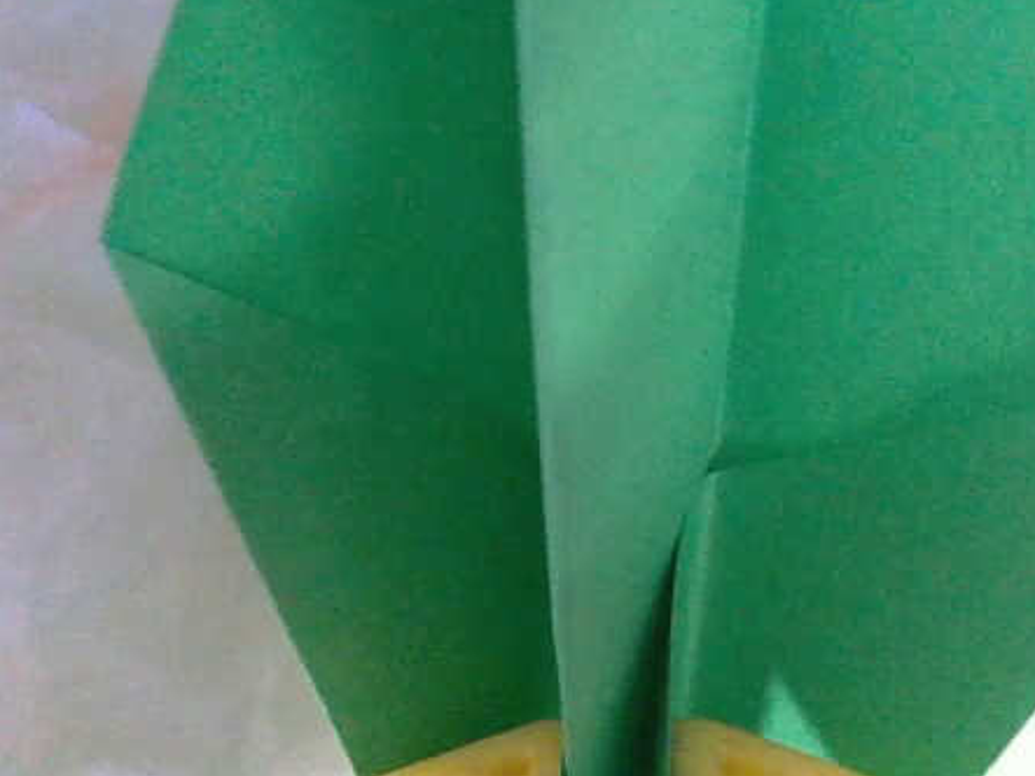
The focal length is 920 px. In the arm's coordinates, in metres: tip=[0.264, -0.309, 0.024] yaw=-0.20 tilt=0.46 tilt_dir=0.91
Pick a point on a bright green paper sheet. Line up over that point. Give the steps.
Bright green paper sheet: pixel (461, 246)
Where the gripper would land: (605, 668)
Offset right in the image ≈ -0.016 m
Offset up in the image ≈ 0.046 m
Image right, in the arm's axes = (cos(yaw), sin(yaw)) = (cos(-0.20), sin(-0.20)) = (0.980, -0.199)
Image up, in the arm's axes = (-sin(yaw), cos(yaw)) = (0.199, 0.980)
Move = offset right × image right + offset up × image up = -0.016 × (0.980, -0.199) + 0.046 × (0.199, 0.980) = (-0.007, 0.048) m
Goal = tip + move = (0.264, -0.309) + (-0.007, 0.048) = (0.257, -0.261) m
Length of the move = √((-0.007)² + 0.048²) = 0.049 m
Lined up to begin with (within 0.02 m)? 0.049 ≥ 0.02, so no
